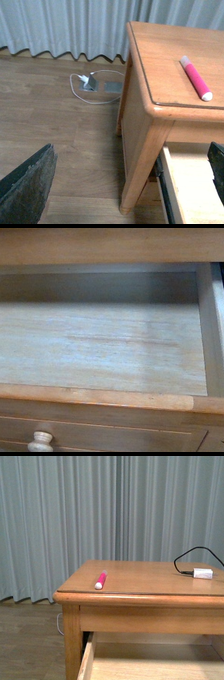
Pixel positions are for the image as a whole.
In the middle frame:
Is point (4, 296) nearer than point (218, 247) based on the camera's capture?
No

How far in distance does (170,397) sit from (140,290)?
257 mm

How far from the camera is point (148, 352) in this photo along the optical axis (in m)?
0.393

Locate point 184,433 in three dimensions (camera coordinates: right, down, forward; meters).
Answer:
(0.059, 0.077, 0.256)

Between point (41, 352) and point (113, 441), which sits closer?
point (113, 441)

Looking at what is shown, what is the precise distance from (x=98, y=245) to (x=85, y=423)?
174mm

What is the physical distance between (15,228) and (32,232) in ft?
0.055

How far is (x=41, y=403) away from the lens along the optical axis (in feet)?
0.786

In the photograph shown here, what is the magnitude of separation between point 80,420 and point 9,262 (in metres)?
0.194

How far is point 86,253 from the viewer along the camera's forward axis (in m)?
0.320

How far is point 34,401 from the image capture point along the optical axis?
0.239m

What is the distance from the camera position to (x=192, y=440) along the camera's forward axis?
26.7cm

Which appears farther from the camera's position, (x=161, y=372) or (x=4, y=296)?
(x=4, y=296)

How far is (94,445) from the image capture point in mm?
299

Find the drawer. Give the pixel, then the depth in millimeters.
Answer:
(56, 396), 235 millimeters

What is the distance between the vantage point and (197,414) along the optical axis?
0.229 metres

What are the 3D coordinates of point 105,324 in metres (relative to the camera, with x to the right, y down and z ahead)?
(-0.010, -0.021, 0.425)

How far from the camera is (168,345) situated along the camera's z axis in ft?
1.305
